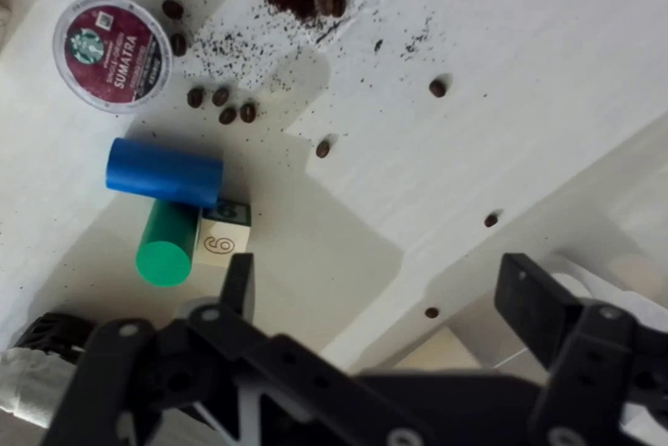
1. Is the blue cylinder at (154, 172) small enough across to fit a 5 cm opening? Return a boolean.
true
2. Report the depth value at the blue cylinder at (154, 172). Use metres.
Somewhere near 0.237 m.
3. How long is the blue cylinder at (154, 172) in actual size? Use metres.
I'd put the blue cylinder at (154, 172) at 0.058 m.
